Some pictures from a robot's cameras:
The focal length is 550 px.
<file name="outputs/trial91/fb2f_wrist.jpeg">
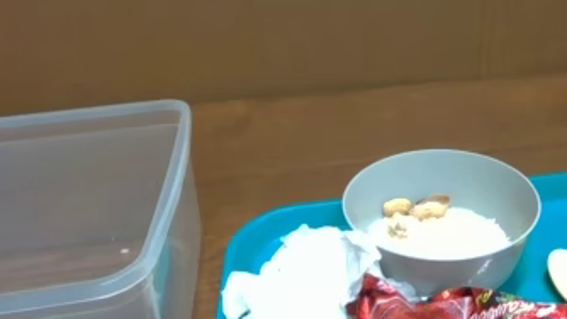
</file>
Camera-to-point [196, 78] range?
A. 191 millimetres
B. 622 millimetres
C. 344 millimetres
B
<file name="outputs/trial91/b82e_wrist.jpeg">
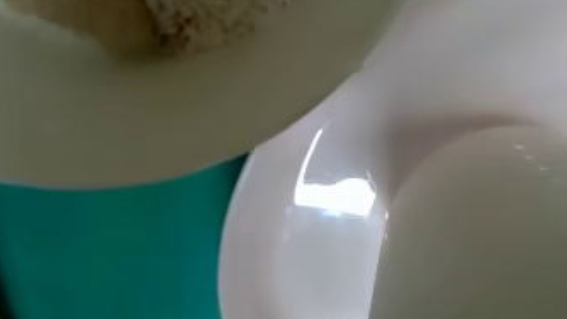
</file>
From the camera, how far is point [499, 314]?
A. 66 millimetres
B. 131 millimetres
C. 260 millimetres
A
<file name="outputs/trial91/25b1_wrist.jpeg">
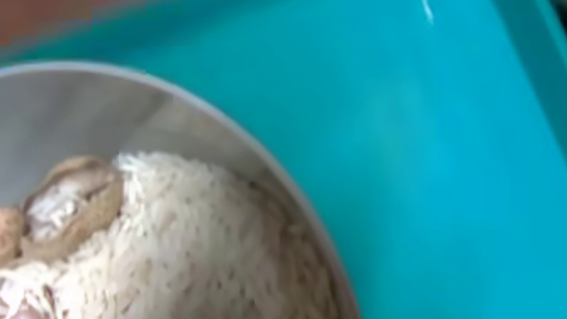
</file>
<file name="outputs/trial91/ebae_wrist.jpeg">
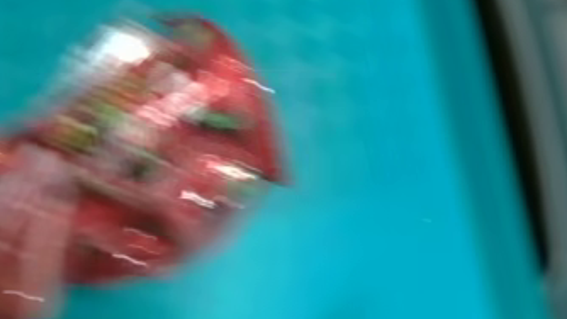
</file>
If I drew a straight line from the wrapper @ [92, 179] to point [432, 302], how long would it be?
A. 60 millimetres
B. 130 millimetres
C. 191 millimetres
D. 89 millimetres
B
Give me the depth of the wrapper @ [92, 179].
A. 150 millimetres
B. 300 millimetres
A
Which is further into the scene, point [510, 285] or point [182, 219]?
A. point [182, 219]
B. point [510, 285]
B
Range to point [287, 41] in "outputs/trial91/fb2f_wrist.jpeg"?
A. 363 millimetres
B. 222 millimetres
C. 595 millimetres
C
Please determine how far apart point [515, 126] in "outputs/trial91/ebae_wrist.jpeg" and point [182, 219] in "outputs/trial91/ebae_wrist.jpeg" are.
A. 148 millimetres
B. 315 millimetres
A
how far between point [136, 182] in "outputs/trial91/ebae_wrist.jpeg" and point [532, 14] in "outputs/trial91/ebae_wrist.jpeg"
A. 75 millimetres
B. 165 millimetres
B
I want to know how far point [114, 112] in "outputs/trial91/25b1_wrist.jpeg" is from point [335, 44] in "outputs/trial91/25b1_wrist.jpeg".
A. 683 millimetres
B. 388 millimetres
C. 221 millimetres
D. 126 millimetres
D
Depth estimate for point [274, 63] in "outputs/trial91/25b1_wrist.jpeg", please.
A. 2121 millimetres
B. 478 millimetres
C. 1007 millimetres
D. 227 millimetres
D
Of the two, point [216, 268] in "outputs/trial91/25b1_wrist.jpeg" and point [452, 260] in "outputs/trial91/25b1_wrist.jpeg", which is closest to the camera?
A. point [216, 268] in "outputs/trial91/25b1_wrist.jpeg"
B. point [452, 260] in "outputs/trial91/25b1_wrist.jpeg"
A
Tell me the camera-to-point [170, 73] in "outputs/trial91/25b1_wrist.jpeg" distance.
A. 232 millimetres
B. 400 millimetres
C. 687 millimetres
A
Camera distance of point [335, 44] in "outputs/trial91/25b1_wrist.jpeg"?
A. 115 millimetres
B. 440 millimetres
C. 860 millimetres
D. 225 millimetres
D
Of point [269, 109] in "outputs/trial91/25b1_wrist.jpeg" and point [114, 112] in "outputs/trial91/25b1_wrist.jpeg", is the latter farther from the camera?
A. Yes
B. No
B
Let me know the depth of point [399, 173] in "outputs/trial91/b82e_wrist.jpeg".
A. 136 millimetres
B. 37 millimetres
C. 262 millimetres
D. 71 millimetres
A
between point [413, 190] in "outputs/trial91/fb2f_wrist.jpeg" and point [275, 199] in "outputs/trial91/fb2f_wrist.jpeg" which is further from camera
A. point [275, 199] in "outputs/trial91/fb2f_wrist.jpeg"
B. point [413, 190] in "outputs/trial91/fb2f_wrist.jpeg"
A
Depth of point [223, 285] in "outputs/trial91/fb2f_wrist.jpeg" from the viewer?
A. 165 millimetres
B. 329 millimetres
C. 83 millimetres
B
